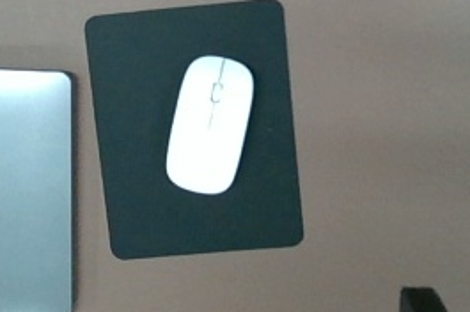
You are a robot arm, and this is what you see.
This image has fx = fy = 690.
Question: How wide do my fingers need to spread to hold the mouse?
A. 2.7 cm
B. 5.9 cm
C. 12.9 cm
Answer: B

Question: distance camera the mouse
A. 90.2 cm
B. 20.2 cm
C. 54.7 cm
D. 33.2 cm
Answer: C

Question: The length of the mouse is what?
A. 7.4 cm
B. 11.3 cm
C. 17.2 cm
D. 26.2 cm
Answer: B

